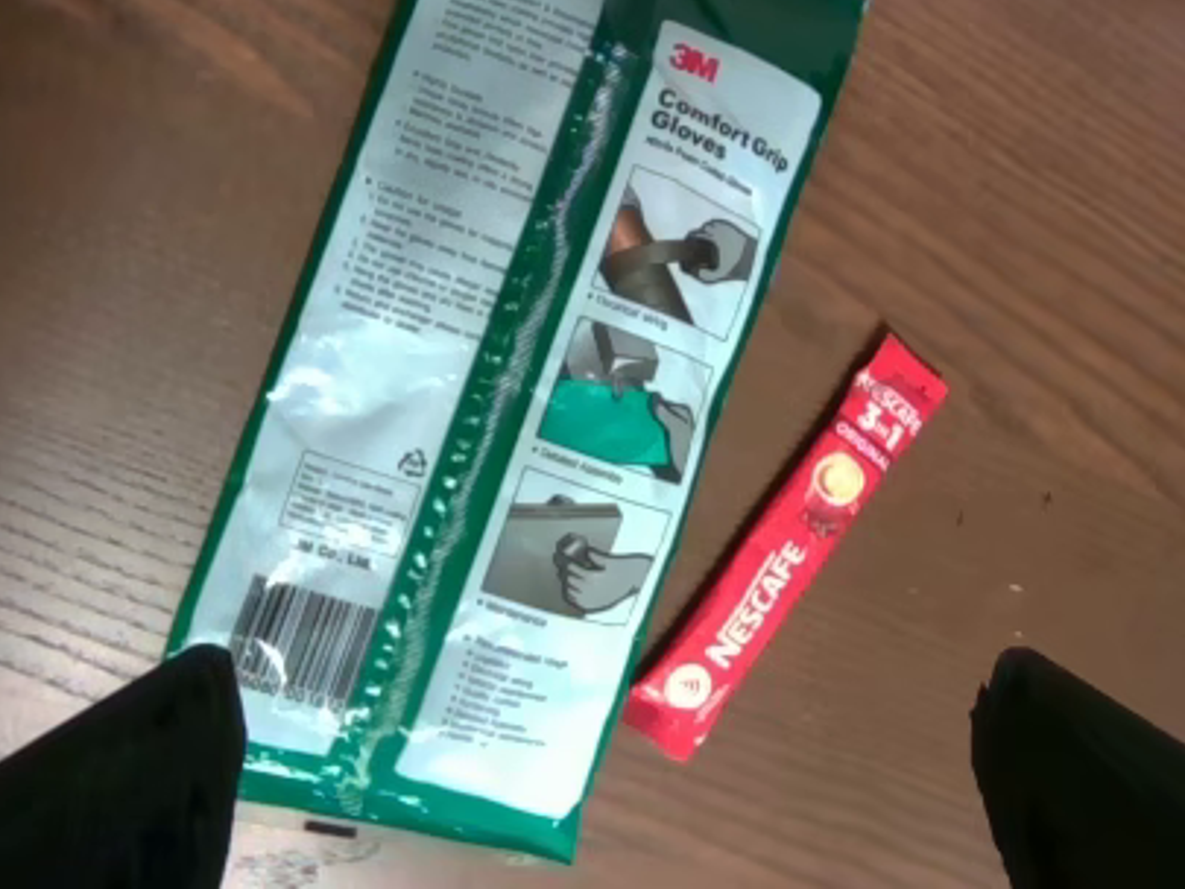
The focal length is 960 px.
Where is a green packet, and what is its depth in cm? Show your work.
Position in the image: (610, 71)
Edges: (302, 278), (713, 422)
Apparent size = sqrt((713 - 302)**2 + (422 - 278)**2) = 435 px
Real size ~ 13.0 cm
Depth = focal length * real size / apparent size = 960 * 13.0 / 435 = 28.7 cm
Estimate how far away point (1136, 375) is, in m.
0.363
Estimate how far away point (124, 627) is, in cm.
26.9
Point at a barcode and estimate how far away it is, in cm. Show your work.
Position in the image: (305, 630)
Edges: (234, 624), (357, 663)
Apparent size = sqrt((357 - 234)**2 + (663 - 624)**2) = 129 px
Real size ~ 3.6 cm
Depth = focal length * real size / apparent size = 960 * 3.6 / 129 = 26.8 cm
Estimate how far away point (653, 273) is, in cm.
28.7
